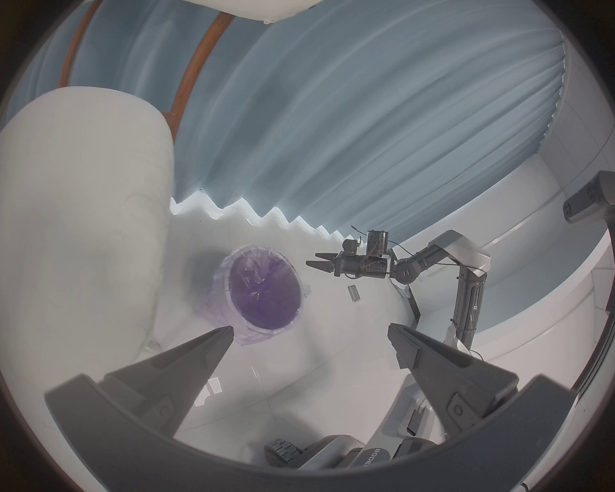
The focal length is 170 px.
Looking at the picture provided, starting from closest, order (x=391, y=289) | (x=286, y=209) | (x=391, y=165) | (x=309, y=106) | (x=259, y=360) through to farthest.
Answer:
(x=309, y=106) < (x=259, y=360) < (x=391, y=165) < (x=286, y=209) < (x=391, y=289)

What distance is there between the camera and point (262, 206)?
76.9cm

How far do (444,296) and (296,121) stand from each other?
2393mm

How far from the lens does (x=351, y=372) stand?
0.729 m

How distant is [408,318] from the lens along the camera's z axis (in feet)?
5.590

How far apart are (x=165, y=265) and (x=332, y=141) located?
27.56 inches

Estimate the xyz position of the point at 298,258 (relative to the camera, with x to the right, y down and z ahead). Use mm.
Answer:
(-52, 66, 910)

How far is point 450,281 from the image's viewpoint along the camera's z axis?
5.479 feet

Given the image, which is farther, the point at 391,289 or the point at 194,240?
the point at 391,289

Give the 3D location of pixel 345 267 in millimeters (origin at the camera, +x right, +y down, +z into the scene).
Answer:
(93, 51, 404)

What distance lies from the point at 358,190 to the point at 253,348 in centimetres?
90.2

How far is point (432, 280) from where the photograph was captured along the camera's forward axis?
182.4 centimetres

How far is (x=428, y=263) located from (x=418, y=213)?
4.343 ft

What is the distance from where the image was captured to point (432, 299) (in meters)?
1.789

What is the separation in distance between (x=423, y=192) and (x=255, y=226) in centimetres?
118.4

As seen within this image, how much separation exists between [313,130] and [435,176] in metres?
0.921

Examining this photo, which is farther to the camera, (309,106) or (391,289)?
(391,289)

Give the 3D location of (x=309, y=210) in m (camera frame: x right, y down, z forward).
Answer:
(0.013, -0.223, 1.005)

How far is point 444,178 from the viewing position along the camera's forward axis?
36.92 inches

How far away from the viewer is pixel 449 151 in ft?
2.248

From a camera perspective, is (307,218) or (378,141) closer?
(378,141)

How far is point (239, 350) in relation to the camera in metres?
0.468

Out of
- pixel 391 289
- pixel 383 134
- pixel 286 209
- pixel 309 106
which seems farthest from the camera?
pixel 391 289
